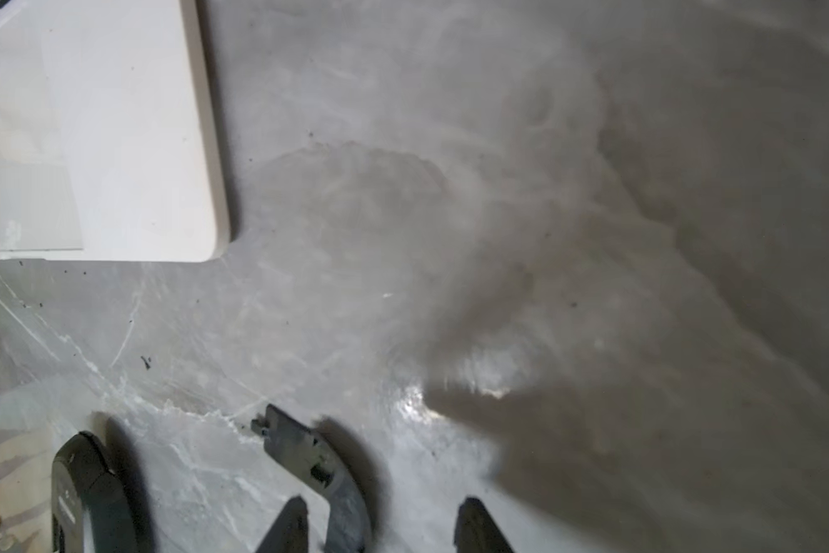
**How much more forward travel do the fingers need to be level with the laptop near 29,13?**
11.7 centimeters.

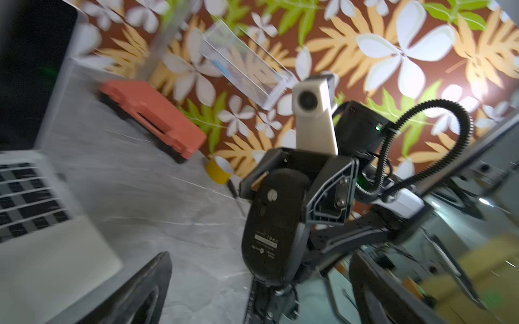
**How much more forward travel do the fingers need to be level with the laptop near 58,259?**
8.4 centimeters.

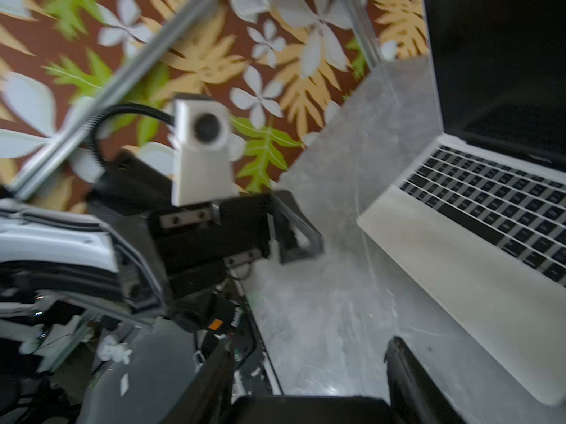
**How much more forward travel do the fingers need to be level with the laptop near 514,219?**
19.8 centimeters.

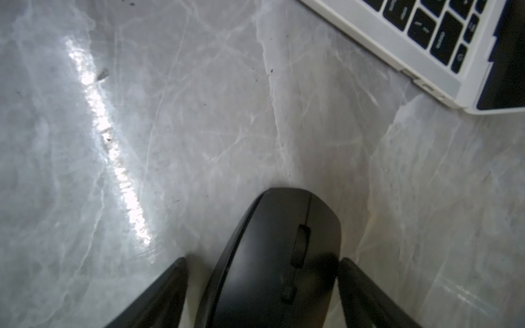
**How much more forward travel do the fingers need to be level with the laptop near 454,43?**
6.9 centimeters.

